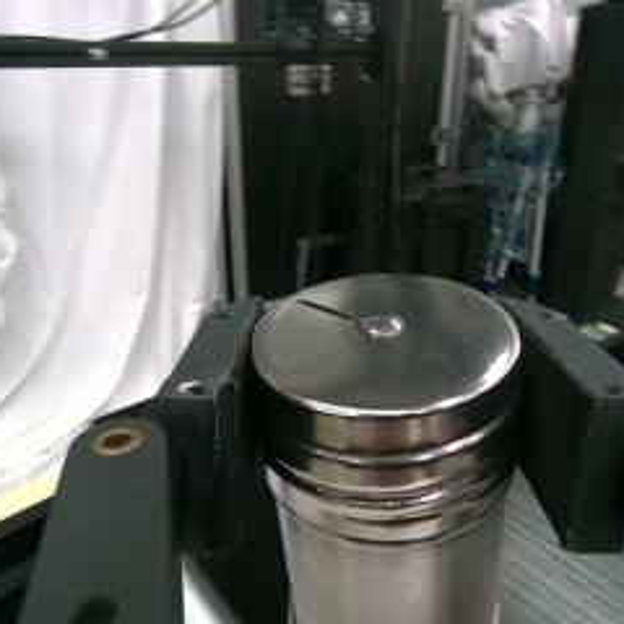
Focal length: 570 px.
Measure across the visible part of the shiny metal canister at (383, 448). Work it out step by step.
True size ≈ 3.7 cm
Edge pixels: (261, 448), (516, 448)
Size in the image = 516 − 261 = 255 px
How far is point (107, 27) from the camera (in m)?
1.404
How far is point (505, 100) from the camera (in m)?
2.409
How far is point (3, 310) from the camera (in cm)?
154.6
